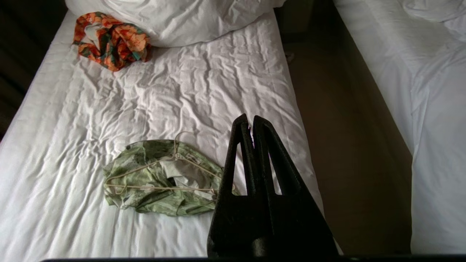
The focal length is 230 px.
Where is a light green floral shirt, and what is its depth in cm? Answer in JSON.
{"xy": [160, 178], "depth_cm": 73.6}
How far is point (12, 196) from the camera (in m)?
0.78
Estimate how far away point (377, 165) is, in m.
1.40
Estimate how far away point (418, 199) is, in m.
0.93
